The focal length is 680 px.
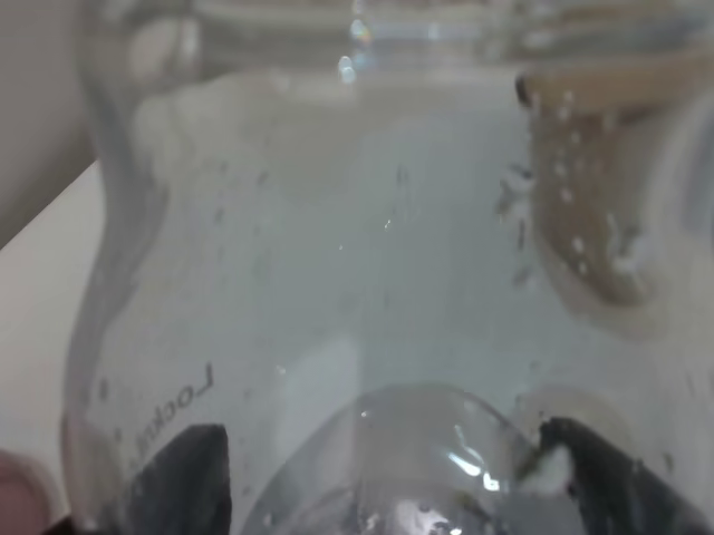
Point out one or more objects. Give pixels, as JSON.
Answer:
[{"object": "bottle", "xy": [334, 279]}]

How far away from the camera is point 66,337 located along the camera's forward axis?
0.929 feet

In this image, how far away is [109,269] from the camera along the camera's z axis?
0.946 feet

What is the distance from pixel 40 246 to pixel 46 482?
0.104 metres

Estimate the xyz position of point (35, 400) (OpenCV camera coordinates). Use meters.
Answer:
(-0.129, 0.056, 0.276)

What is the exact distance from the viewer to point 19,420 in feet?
0.903

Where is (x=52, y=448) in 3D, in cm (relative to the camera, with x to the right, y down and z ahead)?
(-11.7, 7.2, 26.5)

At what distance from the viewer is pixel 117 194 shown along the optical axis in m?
0.301

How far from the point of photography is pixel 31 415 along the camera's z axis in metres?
0.274

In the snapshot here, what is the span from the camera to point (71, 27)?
0.966 ft

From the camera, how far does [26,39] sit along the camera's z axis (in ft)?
0.919

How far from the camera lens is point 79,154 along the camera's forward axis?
32.0cm
